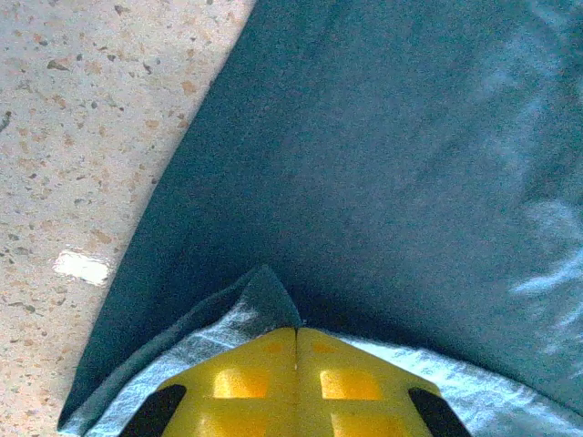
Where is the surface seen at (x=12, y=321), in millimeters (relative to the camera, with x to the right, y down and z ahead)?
(-102, 38, 128)

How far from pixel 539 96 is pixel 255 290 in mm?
143

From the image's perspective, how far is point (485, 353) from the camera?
0.191 meters

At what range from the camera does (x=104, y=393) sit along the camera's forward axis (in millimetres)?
139

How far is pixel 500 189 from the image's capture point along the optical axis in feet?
0.523

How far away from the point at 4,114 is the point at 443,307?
0.628ft

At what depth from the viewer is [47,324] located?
0.132 m

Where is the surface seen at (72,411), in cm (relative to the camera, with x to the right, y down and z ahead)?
(-8.8, 7.8, 14.1)

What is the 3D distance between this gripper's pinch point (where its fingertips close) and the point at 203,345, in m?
0.058

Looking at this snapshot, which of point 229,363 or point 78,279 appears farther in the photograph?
point 78,279

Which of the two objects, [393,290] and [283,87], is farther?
[393,290]

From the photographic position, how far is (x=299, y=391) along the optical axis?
0.062m

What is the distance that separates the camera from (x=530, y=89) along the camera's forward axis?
0.481ft

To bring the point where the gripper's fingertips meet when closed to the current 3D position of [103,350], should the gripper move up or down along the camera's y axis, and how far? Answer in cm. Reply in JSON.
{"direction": "down", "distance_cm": 1.8}

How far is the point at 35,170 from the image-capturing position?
0.375ft

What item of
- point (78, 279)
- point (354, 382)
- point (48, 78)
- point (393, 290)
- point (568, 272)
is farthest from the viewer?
point (568, 272)

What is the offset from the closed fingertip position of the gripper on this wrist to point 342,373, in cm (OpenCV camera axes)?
(0.9, -0.3, -2.3)

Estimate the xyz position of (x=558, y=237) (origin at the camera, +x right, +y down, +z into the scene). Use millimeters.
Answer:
(135, 10, 177)

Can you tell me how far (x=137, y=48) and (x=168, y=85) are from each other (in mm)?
14

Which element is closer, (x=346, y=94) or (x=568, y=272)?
(x=346, y=94)

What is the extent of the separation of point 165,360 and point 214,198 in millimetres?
67

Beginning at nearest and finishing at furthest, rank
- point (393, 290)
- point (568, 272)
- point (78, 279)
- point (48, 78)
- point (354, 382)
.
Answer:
1. point (354, 382)
2. point (48, 78)
3. point (78, 279)
4. point (393, 290)
5. point (568, 272)

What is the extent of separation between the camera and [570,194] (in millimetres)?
170

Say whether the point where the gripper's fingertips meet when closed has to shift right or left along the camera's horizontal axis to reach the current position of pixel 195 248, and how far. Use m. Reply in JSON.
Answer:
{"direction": "left", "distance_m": 0.038}

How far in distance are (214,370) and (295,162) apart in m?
0.084

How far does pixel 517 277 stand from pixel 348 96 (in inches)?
5.13

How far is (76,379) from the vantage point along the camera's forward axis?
0.457 feet
